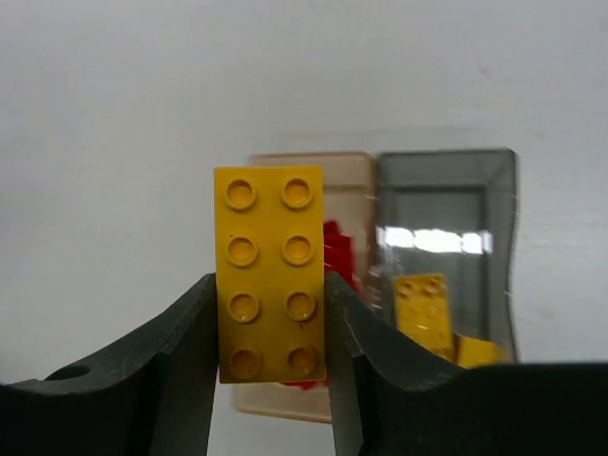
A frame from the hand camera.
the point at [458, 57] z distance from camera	13.3 inches
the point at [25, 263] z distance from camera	15.7 inches
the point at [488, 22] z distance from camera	13.2 inches
